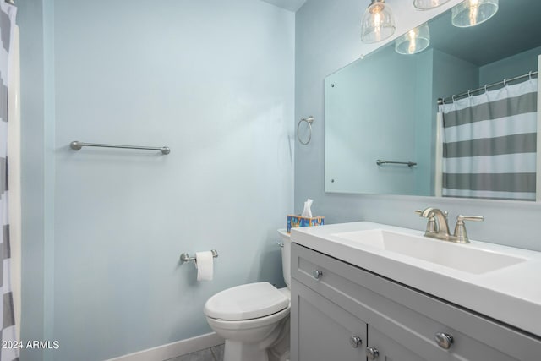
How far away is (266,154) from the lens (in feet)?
6.23

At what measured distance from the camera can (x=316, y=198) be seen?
5.89 ft

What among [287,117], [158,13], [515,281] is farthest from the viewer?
[287,117]

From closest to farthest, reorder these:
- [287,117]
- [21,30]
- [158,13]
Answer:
1. [21,30]
2. [158,13]
3. [287,117]

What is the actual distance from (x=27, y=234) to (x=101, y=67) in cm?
95

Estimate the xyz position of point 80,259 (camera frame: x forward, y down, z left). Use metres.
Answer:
(1.37, 0.44, 1.04)

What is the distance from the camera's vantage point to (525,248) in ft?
2.70

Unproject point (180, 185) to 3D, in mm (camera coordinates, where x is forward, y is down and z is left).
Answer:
(1608, 33, 580)

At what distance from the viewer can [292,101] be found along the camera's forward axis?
79.4 inches

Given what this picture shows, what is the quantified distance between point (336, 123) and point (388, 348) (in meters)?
1.27

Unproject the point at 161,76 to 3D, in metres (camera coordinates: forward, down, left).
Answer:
(1.55, -0.65, 0.68)

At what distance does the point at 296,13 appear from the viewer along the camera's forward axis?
2.01 meters

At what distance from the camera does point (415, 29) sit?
1164mm

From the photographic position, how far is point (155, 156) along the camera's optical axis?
5.07ft

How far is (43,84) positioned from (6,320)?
107 centimetres

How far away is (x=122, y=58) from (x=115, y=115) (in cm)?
34

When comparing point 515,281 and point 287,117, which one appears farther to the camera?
point 287,117

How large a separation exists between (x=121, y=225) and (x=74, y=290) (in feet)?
1.31

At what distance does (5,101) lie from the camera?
94 cm

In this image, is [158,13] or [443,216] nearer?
[443,216]

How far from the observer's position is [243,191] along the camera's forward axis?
1813 mm

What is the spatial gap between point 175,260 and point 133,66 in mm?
1213

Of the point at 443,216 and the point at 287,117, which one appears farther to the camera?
the point at 287,117
